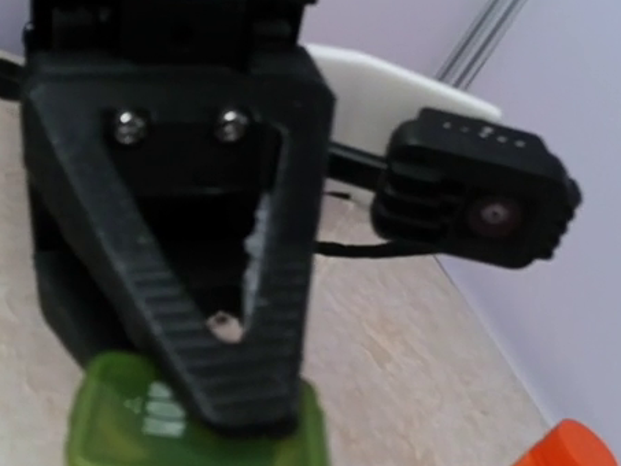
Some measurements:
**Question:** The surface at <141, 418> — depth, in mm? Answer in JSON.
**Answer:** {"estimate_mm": 105}

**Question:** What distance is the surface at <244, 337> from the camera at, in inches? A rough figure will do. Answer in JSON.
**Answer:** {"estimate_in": 5}

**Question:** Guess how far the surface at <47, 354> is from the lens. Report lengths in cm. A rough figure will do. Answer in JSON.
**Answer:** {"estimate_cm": 38}

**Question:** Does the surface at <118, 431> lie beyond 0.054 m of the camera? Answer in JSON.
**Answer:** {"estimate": true}

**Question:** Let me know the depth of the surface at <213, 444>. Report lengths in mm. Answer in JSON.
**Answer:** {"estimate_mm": 103}

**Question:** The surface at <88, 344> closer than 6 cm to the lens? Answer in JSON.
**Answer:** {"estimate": false}

